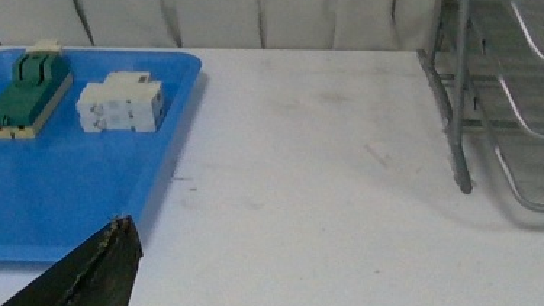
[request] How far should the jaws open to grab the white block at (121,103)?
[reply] approx. 8.4 cm
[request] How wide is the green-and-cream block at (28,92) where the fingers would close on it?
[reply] approx. 5.4 cm
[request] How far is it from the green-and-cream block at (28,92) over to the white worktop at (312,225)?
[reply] approx. 34.3 cm
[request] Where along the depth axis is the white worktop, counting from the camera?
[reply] approx. 48.5 cm
